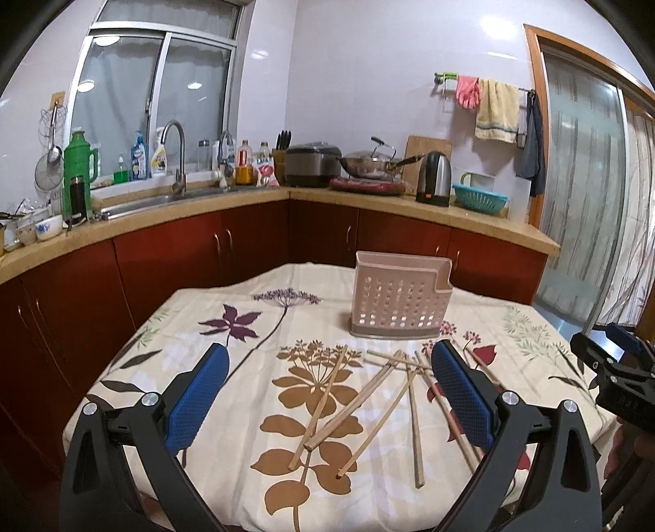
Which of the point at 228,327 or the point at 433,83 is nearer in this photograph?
the point at 228,327

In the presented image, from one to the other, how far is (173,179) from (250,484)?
137.7 centimetres

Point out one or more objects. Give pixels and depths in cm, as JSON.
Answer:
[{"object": "beige perforated utensil holder", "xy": [399, 297], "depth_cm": 42.2}, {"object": "L-shaped kitchen counter", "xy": [254, 199], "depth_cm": 92.9}, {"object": "table", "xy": [197, 303], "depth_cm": 51.9}]

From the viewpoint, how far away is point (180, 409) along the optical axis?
0.07m

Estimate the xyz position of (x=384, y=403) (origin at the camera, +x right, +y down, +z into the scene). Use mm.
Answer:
(78, 181, 315)

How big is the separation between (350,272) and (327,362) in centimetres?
41.7

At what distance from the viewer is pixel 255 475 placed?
0.20 meters

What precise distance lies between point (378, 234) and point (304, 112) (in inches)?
47.91

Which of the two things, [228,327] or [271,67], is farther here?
[271,67]

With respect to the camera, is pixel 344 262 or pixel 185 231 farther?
pixel 344 262

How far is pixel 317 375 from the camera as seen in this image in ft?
1.20

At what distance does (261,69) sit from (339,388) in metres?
1.89

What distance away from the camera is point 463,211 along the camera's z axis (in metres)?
0.89

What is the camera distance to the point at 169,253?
68.0cm

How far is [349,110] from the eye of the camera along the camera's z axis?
53.10 inches

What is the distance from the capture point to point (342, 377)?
0.36 meters

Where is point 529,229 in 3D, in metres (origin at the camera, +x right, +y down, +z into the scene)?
(0.820, -0.188, 0.776)

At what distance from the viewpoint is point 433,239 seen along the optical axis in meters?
0.82
